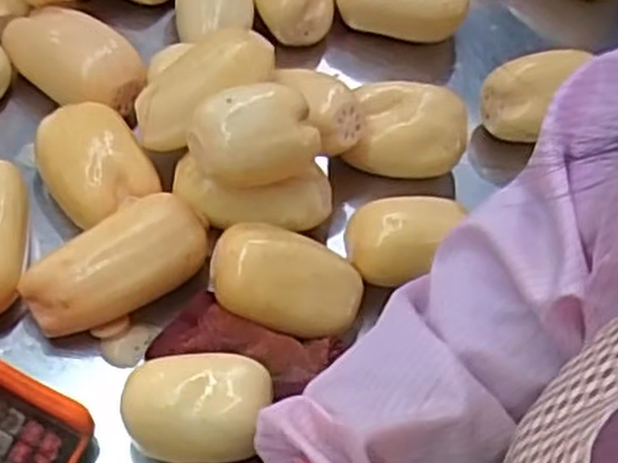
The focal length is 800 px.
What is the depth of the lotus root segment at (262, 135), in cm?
63.2
